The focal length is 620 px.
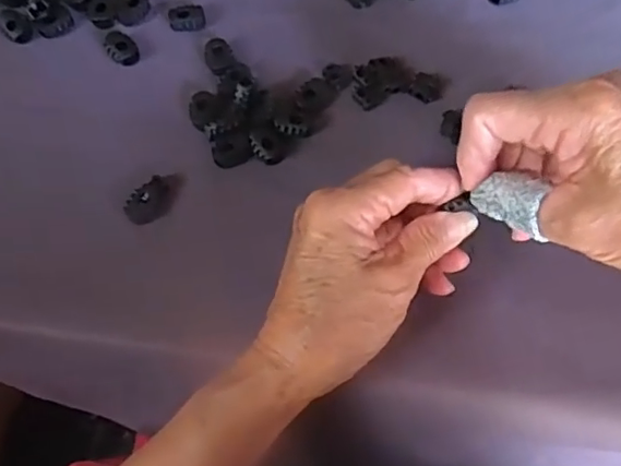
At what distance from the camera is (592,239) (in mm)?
245

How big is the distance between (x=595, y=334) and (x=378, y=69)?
19.0cm

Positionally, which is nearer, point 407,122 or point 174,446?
point 174,446

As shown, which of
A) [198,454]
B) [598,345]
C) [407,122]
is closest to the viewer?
[198,454]

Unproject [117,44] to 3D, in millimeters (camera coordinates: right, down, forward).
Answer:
(-118, -115, 376)

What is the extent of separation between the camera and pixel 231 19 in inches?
15.39

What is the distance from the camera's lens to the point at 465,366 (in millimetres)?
319

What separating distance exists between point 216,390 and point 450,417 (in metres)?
0.138

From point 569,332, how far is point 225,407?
17.8 cm

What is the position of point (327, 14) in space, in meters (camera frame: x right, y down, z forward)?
(0.011, -0.138, 0.393)

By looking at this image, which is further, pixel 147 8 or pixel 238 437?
pixel 147 8

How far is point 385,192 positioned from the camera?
0.279 m

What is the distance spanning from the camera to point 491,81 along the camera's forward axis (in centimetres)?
37.5

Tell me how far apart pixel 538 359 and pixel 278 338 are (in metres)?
0.142

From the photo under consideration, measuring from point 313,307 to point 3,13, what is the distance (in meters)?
0.290

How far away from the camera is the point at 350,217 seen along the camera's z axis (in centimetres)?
27.1

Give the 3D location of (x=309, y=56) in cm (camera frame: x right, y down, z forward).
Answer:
(-0.1, -10.9, 38.3)

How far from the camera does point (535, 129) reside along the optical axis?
0.251 meters

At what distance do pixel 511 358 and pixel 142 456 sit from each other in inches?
7.36

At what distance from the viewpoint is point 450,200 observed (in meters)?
0.300

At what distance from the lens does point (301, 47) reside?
0.385 meters

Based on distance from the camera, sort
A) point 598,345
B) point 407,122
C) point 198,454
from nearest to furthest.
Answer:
point 198,454
point 598,345
point 407,122

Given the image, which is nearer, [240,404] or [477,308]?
[240,404]
